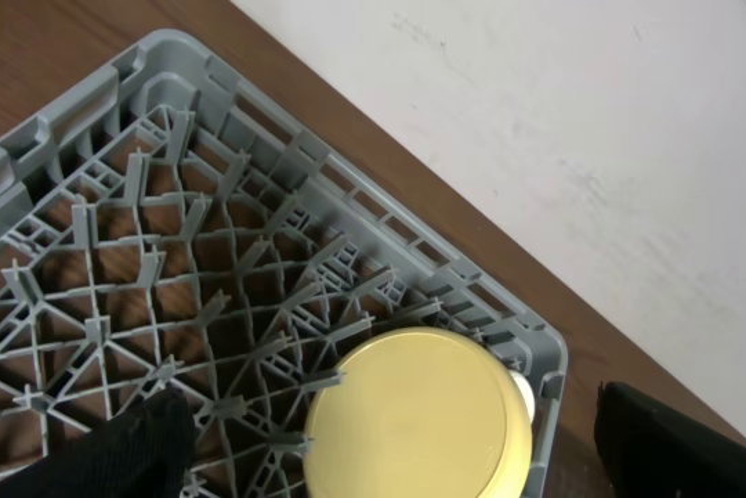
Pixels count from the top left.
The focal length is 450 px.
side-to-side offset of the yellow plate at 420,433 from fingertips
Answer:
right: 2.4 centimeters
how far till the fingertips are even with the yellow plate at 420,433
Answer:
about 16.8 centimeters
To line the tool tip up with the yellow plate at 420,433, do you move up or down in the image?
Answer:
down
